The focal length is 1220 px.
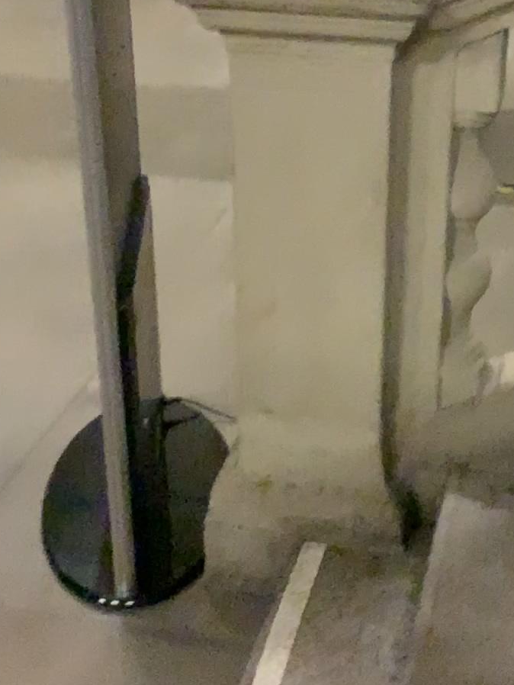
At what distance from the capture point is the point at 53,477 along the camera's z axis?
9.63ft

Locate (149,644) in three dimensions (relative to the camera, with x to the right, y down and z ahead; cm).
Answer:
(-21, 59, 250)

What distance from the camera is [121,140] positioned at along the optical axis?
113 inches

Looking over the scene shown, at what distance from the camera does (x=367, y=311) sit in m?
2.33

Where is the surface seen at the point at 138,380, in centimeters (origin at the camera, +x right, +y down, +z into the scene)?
(-24, 7, 250)

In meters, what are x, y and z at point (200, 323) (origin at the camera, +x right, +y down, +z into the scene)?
(-0.15, -0.05, 3.34)

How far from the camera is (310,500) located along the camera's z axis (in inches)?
100

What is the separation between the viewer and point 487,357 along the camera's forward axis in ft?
8.11

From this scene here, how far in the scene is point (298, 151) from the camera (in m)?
2.20

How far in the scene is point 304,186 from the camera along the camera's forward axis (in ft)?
7.31

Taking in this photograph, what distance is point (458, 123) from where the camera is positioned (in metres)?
2.18

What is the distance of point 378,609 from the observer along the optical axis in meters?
2.34
